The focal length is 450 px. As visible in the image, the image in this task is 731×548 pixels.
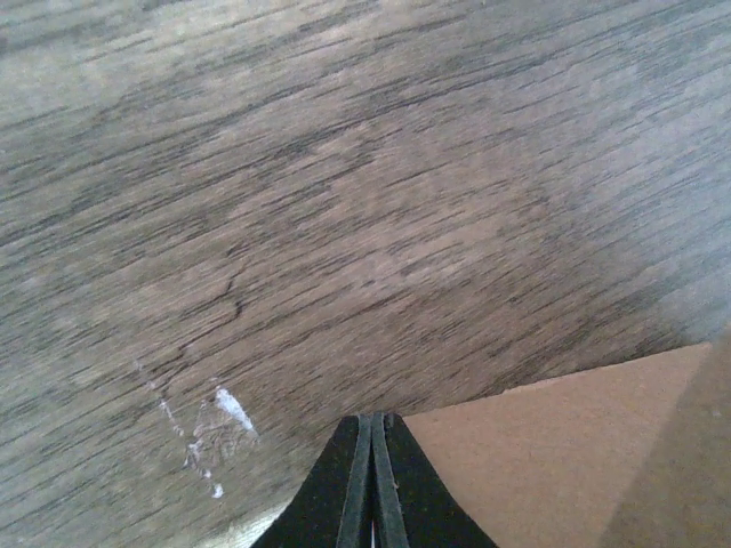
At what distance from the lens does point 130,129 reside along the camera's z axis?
0.075 m

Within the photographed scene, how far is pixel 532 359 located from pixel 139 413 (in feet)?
0.283

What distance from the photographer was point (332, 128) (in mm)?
85

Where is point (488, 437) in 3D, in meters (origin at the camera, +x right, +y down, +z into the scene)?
(0.024, 0.032, 0.090)

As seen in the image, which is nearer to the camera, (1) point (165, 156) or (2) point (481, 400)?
(1) point (165, 156)

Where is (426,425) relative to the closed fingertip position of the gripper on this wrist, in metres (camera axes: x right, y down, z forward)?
(0.012, -0.003, 0.002)

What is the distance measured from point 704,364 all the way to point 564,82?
3.28 inches

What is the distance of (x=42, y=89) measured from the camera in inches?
2.78

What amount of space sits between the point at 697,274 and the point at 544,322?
0.050 m

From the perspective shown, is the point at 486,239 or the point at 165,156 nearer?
the point at 165,156

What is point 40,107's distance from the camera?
0.071 metres

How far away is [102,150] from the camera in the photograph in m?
0.074

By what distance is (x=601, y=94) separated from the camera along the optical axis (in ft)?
0.332

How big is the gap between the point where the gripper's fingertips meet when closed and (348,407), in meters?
0.009

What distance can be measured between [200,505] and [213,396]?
0.076ft

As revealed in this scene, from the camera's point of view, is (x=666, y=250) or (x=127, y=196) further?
(x=666, y=250)

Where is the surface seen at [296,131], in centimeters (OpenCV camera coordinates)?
(-1.4, -2.7, 8.3)

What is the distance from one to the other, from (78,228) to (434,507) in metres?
0.072

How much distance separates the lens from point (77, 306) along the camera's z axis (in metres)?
0.077

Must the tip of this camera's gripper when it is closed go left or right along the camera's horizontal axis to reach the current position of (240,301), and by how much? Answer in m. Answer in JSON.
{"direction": "left", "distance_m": 0.025}

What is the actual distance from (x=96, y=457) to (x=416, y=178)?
0.081m

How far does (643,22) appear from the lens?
101mm

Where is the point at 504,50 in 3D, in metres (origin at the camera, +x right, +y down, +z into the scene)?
(0.028, -0.047, 0.092)

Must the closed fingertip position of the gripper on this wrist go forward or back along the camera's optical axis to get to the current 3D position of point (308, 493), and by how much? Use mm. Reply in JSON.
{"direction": "back", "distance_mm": 33}

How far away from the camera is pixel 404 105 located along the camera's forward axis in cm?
8.8
